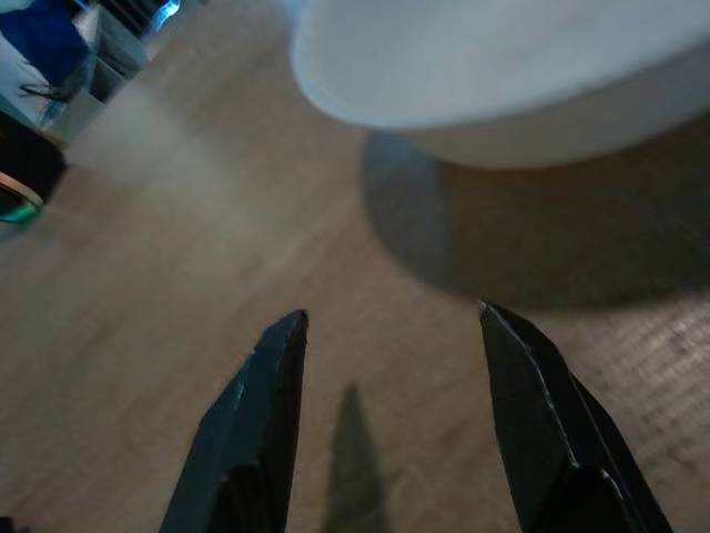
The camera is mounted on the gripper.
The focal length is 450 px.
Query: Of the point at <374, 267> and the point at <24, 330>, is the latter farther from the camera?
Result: Yes.
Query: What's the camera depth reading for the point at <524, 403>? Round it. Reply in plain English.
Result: The point at <524, 403> sits about 0.08 m away.
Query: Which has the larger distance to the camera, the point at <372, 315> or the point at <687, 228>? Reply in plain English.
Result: The point at <372, 315> is more distant.
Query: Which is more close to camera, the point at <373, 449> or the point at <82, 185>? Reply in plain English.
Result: Should be the point at <373, 449>.
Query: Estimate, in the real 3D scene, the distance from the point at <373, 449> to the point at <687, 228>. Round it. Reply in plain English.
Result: About 0.09 m, straight-line.
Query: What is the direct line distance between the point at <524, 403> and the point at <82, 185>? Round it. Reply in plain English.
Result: Around 0.40 m, point to point.
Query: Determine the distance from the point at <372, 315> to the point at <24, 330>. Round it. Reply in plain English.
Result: The distance is about 0.27 m.
